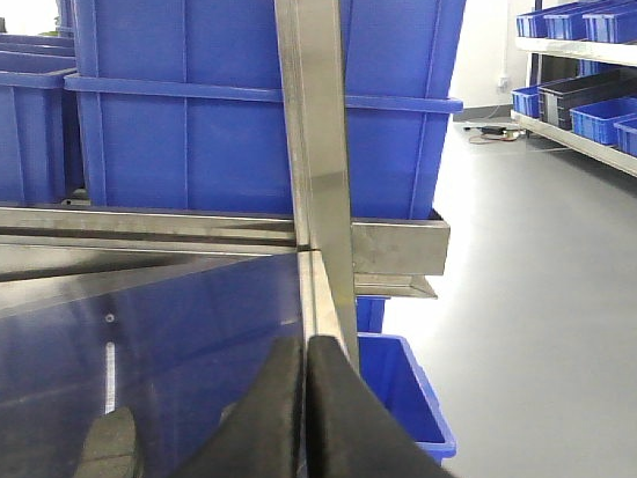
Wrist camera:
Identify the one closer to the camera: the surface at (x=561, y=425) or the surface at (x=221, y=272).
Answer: surface at (x=221, y=272)
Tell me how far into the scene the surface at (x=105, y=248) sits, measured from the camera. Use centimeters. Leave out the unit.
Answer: 64.4
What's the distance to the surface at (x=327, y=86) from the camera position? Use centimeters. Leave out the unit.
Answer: 58.5
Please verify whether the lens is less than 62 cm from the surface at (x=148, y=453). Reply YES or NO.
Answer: YES
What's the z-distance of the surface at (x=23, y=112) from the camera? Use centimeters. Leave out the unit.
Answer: 66.4
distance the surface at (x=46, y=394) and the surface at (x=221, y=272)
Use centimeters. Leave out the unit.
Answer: 22.6
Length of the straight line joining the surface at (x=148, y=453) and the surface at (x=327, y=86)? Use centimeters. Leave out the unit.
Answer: 38.6
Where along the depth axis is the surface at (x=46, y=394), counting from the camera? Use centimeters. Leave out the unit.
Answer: 41.8
